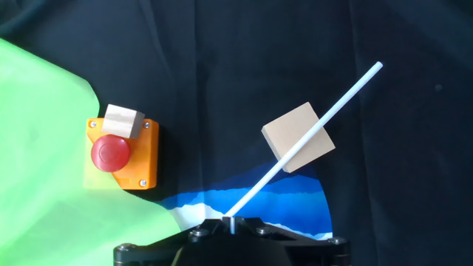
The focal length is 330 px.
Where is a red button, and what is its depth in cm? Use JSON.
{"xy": [111, 148], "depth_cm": 34.5}
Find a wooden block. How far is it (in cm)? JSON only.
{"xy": [123, 119], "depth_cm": 34.1}
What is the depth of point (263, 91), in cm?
43.5
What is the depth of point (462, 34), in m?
0.439
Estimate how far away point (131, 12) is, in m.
0.447
